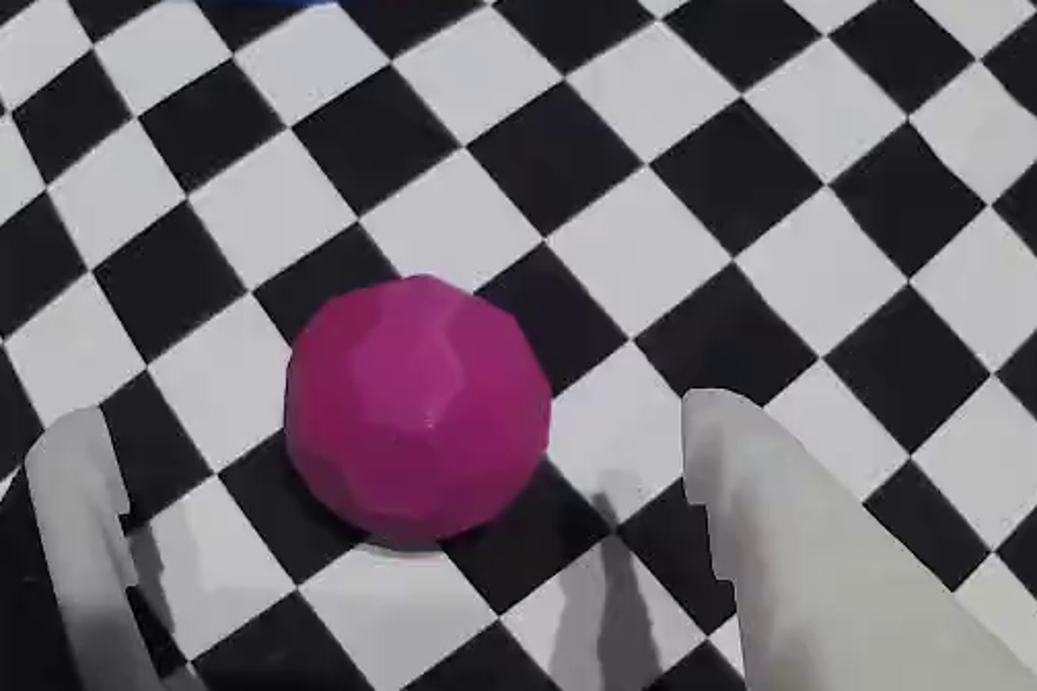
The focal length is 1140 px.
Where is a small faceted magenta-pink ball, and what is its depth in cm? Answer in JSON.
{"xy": [416, 383], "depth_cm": 12.6}
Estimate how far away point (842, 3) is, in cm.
19.0
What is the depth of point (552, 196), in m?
0.172
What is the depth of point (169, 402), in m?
0.155
